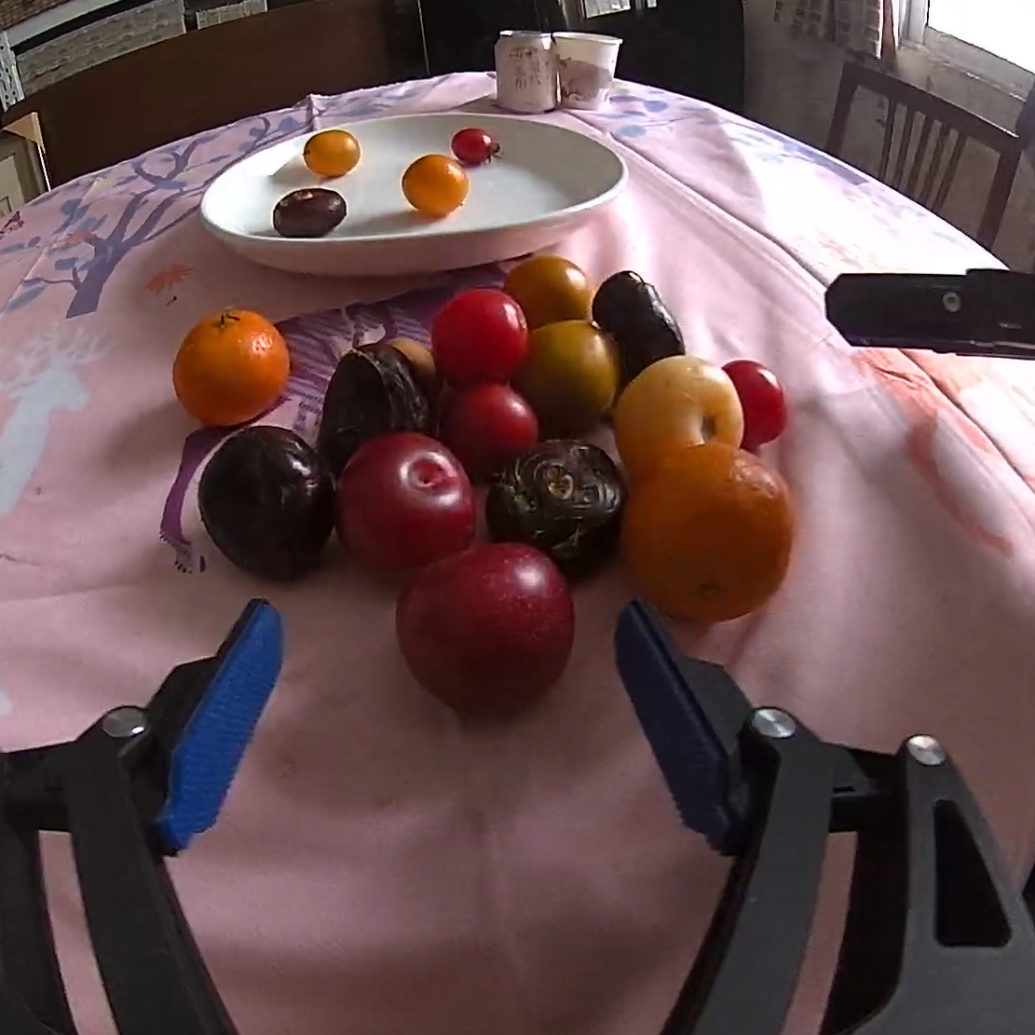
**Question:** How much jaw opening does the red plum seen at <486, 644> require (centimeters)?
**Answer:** 3.9 cm

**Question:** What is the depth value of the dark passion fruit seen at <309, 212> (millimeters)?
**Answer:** 292 mm

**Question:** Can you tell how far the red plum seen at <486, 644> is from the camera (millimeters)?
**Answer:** 112 mm

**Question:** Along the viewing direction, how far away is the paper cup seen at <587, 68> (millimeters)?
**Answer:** 480 mm

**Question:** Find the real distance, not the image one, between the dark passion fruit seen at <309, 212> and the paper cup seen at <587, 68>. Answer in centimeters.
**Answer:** 39.8 cm

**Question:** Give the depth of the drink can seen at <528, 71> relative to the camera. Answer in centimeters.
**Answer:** 48.0 cm

